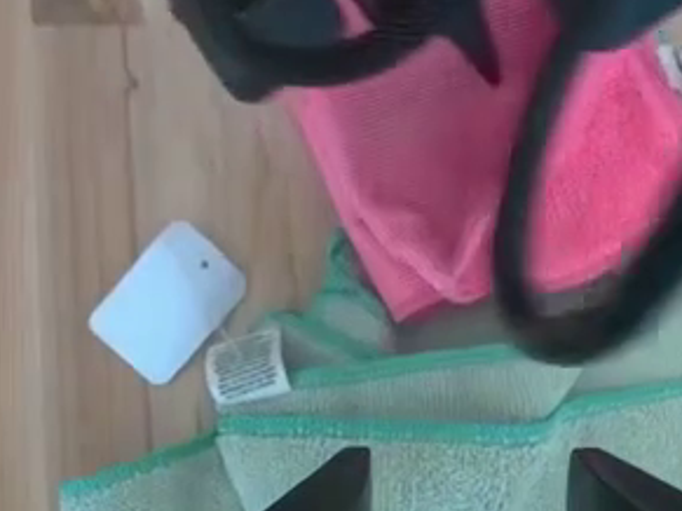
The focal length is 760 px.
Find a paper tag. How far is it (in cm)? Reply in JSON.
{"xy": [247, 371], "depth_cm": 23.7}
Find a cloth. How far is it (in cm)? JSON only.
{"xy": [408, 130], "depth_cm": 26.6}
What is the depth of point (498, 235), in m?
0.256
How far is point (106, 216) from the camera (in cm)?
26.6
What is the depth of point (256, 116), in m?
0.283
